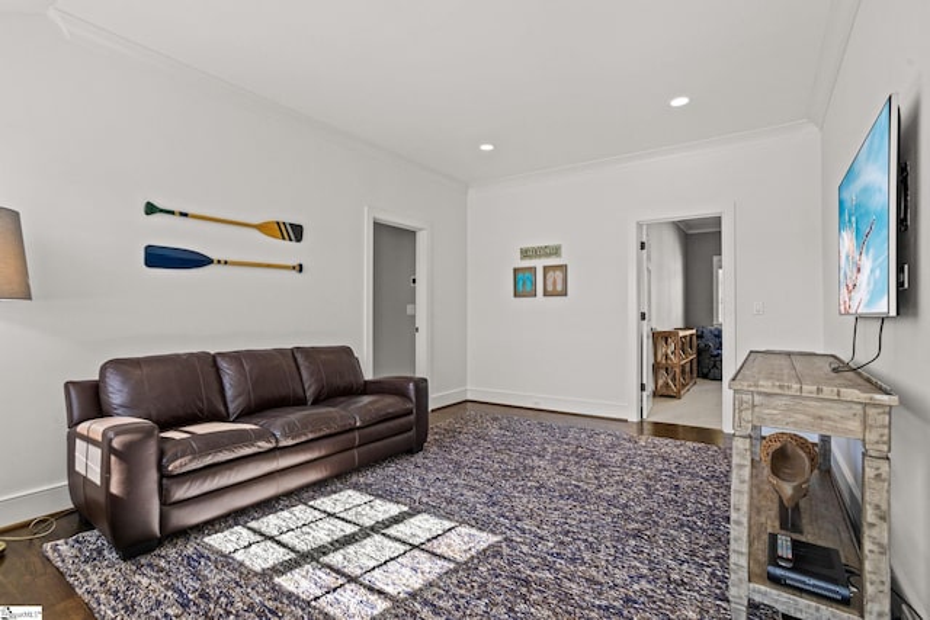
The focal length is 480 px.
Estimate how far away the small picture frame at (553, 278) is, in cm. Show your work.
Endpoints: (555, 264), (555, 297)
Actual size ≈ 36.9 cm
Size in the image = 297 − 264 = 33 px
Distance from the camera = focal length × actual size / size in the image = 480 × 36.9 / 33 = 536.7 cm
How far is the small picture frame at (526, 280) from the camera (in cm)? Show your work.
Endpoints: (525, 266), (525, 297)
Actual size ≈ 36.6 cm
Size in the image = 297 − 266 = 31 px
Distance from the camera = focal length × actual size / size in the image = 480 × 36.6 / 31 = 566.7 cm
